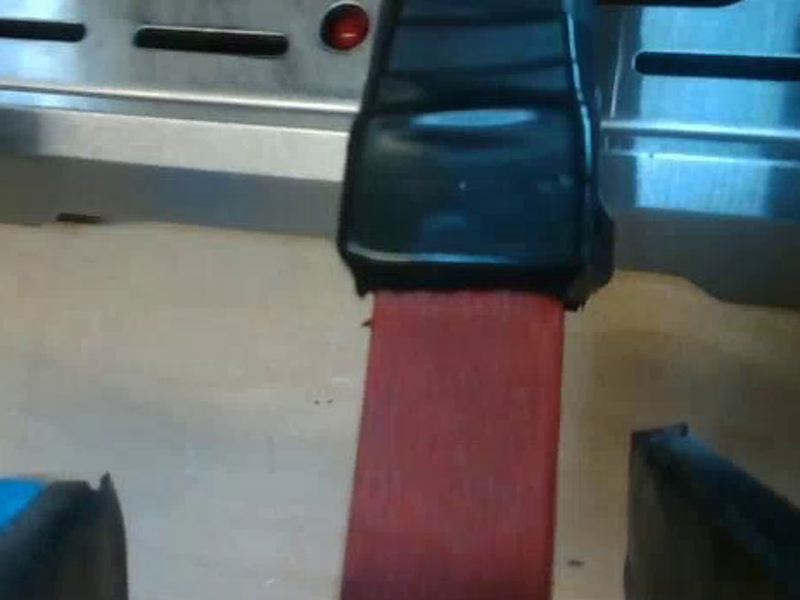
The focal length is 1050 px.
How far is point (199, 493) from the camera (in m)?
0.269
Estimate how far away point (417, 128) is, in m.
0.106
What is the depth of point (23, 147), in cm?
24.3
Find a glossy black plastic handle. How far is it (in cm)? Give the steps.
Position in the image: (472, 159)
Opposite edges: (368, 82), (591, 82)
Apparent size = 591 - 368 = 223 px
Actual size: about 2.2 cm
Distance from the camera = focal length * actual size / apparent size = 1050 * 2.2 / 223 = 10.4 cm
